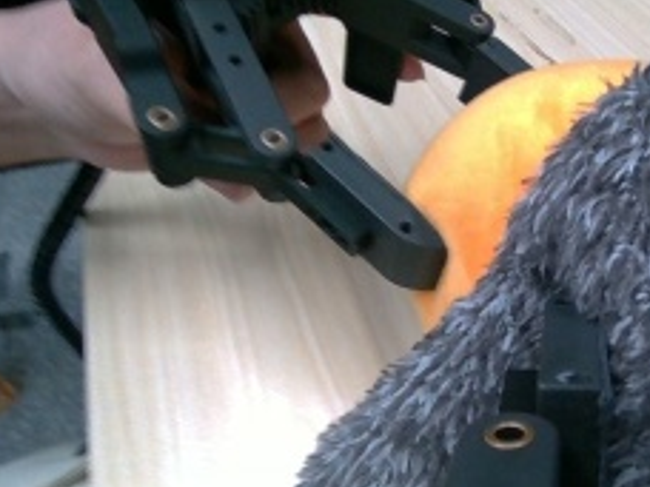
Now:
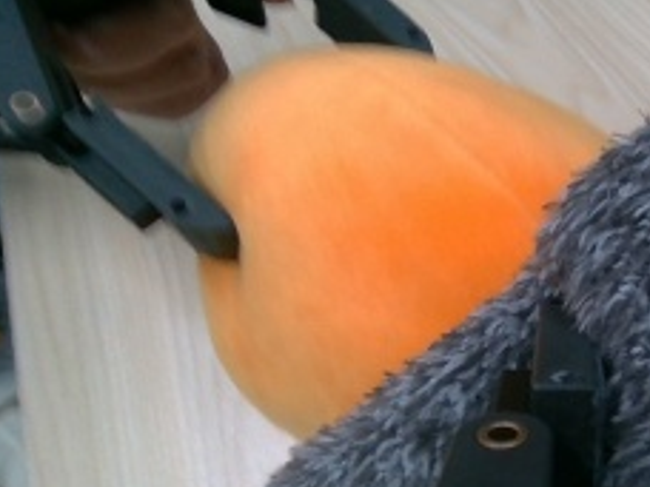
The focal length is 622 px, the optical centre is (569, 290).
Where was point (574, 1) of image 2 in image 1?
hidden
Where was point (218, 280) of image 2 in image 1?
moved
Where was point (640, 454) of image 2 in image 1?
moved
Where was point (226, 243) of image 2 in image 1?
moved
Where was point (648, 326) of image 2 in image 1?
moved
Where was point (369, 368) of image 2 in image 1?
out of view
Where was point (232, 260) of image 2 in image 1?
moved
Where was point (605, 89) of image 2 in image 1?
out of view
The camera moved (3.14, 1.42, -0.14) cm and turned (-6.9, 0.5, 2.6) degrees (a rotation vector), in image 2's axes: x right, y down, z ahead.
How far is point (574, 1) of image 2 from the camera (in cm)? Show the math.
In image 1: hidden, so can't triangulate
Depth ≈ 33.5 cm
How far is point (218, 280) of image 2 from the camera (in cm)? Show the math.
In image 1: it moved, so can't triangulate
Depth ≈ 14.6 cm
